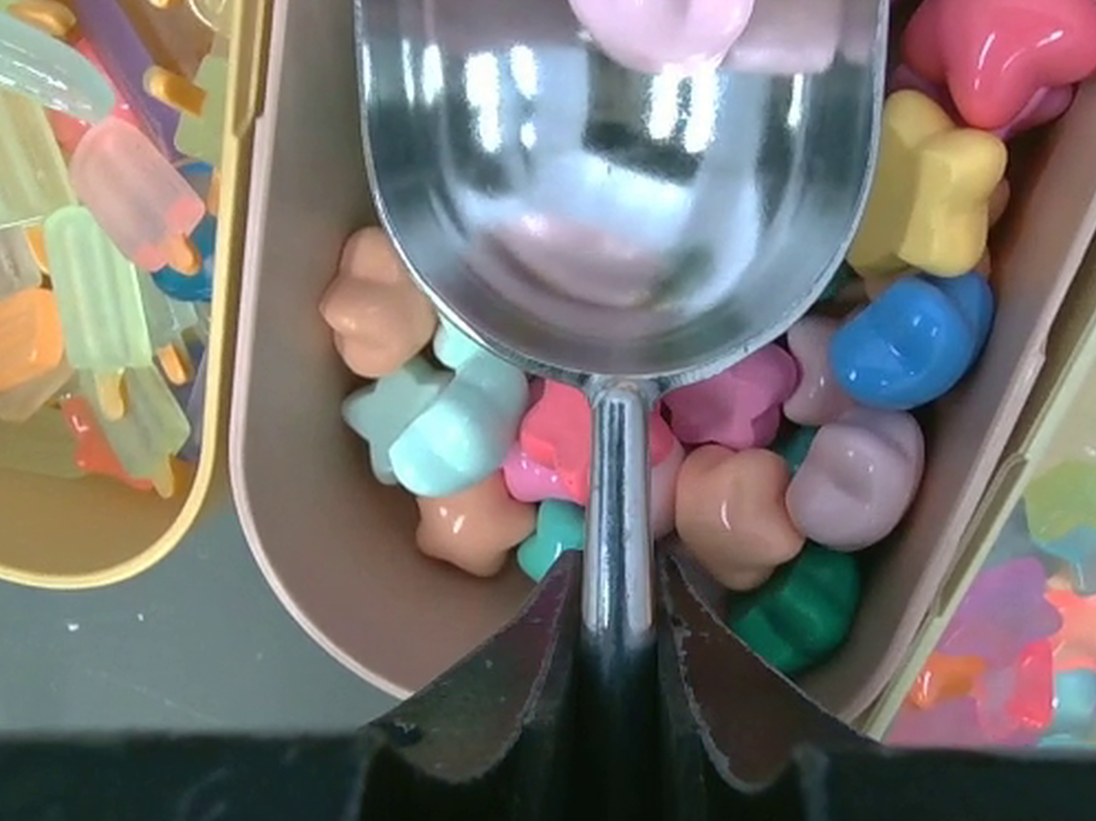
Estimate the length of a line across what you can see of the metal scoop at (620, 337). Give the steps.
Physical size: about 8.3 cm
Edge pixels: (620, 67), (620, 760)
Size in pixels = 760 - 67 = 693 px
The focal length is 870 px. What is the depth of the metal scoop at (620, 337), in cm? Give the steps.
Distance from the camera = focal length * physical size / size in pixels = 870 * 8.3 / 693 = 10.4 cm
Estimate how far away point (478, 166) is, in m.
0.110
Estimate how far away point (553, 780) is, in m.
0.074
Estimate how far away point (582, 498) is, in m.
0.139
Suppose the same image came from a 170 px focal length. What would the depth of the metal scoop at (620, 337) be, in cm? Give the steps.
Distance from the camera = focal length * physical size / size in pixels = 170 * 8.3 / 693 = 2.0 cm
